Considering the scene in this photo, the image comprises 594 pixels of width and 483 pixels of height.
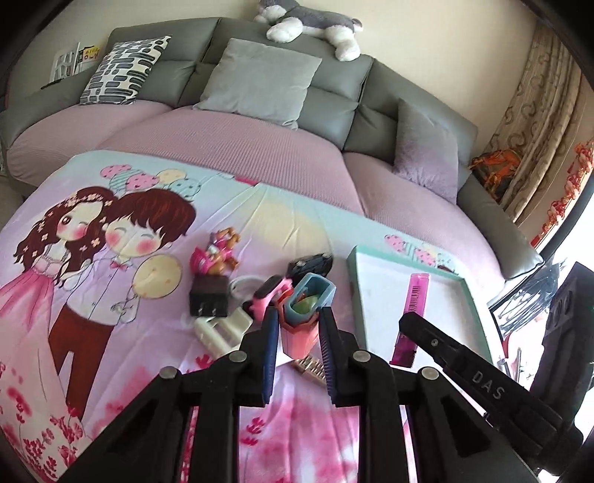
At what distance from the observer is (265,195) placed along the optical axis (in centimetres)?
40.7

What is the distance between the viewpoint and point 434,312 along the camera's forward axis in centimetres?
34.1

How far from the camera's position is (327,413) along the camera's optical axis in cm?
19.6

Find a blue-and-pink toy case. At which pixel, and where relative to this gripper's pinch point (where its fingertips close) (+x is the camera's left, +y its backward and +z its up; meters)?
(304, 312), offset (-0.005, 0.012, 0.005)

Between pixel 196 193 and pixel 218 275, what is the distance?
185 millimetres

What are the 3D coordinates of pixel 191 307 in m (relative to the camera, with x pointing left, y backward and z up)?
(0.097, -0.193, -0.048)

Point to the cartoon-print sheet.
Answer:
[92, 260]

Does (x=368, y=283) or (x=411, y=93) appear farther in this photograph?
(x=411, y=93)

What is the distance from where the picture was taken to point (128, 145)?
1.335ft

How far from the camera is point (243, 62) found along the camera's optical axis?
2.019 feet

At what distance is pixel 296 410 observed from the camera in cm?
19.1

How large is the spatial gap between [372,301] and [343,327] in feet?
0.228

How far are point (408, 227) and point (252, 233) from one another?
434 mm

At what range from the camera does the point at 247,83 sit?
0.641 m

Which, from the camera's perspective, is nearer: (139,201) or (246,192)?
(139,201)

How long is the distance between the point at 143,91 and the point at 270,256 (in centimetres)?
105.0

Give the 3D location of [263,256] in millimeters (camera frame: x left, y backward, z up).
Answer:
(45, -310, -1)

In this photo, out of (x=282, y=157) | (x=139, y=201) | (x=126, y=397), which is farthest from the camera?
(x=282, y=157)

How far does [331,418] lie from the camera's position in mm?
193
